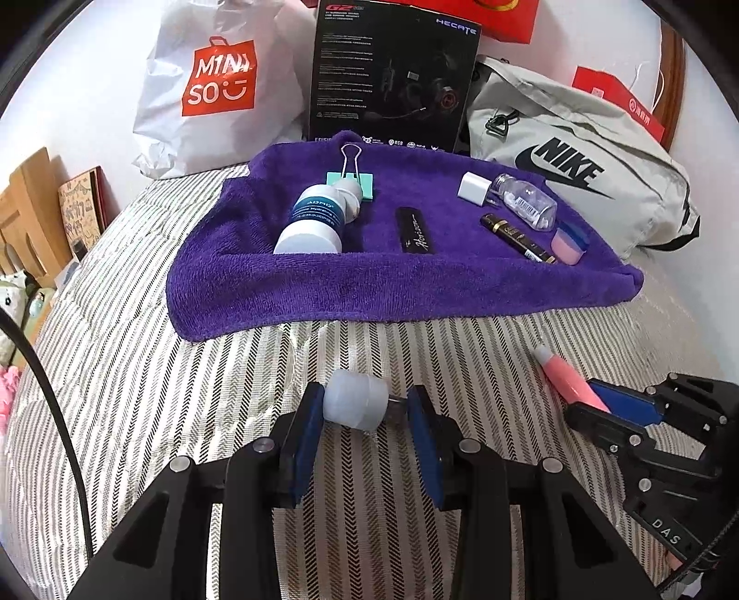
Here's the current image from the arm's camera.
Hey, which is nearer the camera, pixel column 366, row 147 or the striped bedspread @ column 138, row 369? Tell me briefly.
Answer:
The striped bedspread @ column 138, row 369 is closer.
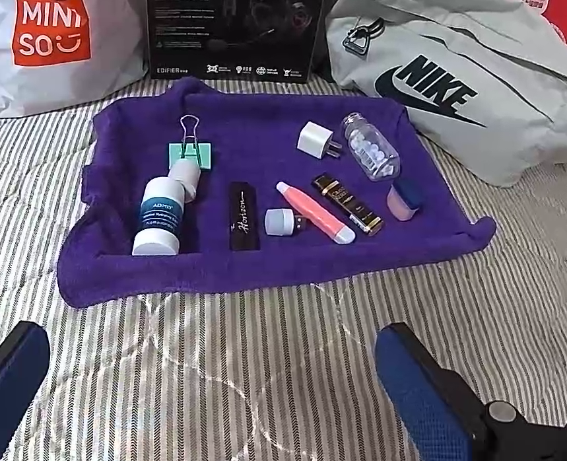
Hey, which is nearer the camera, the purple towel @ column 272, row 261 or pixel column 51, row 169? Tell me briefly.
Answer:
The purple towel @ column 272, row 261 is closer.
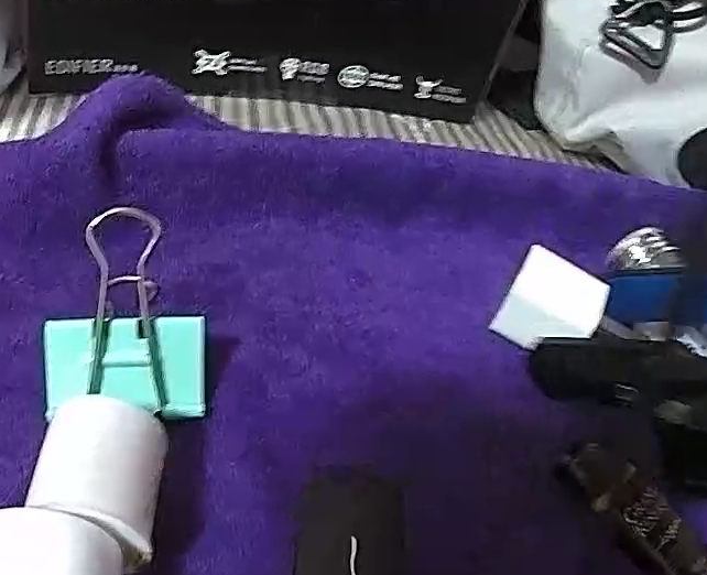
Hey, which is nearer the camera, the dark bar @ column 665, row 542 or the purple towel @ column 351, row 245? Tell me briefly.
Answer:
The dark bar is closer.
